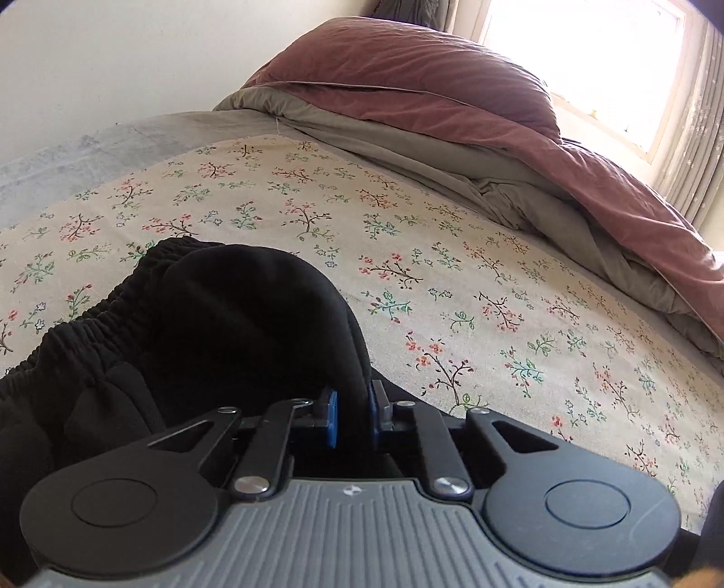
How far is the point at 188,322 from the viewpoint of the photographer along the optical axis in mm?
161

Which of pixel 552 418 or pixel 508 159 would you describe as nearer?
pixel 552 418

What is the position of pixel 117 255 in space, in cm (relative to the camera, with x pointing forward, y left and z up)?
(24.2, 20.6, 4.8)

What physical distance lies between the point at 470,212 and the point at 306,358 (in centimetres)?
45.7

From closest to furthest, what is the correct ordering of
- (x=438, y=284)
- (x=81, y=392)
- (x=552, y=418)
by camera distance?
1. (x=81, y=392)
2. (x=552, y=418)
3. (x=438, y=284)

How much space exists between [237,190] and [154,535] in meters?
0.388

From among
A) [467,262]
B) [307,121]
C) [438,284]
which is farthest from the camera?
[307,121]

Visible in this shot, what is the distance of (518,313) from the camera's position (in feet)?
1.057

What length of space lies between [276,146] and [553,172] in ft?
1.545

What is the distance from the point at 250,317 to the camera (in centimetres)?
16.1

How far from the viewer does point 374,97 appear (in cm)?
59.4

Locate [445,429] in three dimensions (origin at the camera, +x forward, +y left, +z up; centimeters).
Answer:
(8.3, -2.5, -3.2)

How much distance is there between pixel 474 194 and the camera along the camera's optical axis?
0.529 m

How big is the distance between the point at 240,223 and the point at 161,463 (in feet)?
0.974

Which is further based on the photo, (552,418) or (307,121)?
(307,121)

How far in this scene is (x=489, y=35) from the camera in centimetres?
161.8

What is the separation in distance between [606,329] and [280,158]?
527mm

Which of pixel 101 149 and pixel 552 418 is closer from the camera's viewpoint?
pixel 552 418

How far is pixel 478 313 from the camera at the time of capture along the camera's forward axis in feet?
1.002

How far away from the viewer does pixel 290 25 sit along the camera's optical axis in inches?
48.71

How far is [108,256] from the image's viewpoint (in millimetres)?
238

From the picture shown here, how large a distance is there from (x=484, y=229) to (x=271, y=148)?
1.194 ft

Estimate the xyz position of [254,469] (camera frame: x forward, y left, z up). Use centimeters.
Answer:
(6.5, 2.1, -3.4)
